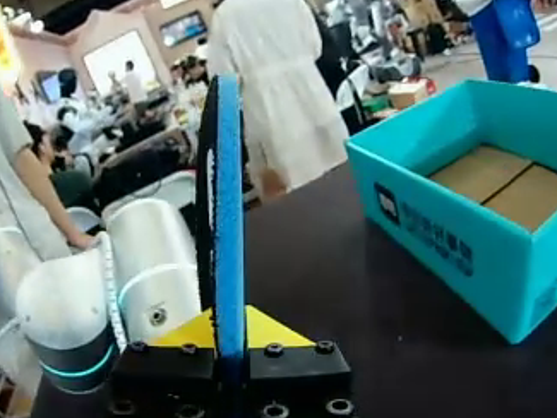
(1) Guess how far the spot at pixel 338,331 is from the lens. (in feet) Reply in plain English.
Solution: From the lens, the spot at pixel 338,331 is about 1.4 feet away.
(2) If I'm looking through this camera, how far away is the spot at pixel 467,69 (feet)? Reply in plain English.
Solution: The camera is separated from the spot at pixel 467,69 by 11.5 feet.
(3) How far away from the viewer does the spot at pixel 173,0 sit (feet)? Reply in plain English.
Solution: The spot at pixel 173,0 lies at roughly 18.7 feet from the camera.
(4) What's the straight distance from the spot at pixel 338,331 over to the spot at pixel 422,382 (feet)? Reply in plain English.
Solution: Going straight from the spot at pixel 338,331 to the spot at pixel 422,382 covers 0.4 feet.
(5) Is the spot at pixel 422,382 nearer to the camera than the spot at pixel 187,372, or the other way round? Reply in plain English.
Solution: Of the spot at pixel 422,382 and the spot at pixel 187,372, the one nearer the lens is the spot at pixel 187,372.
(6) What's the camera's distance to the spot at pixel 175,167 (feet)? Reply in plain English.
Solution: Looking through the camera, the spot at pixel 175,167 is about 4.3 feet away.
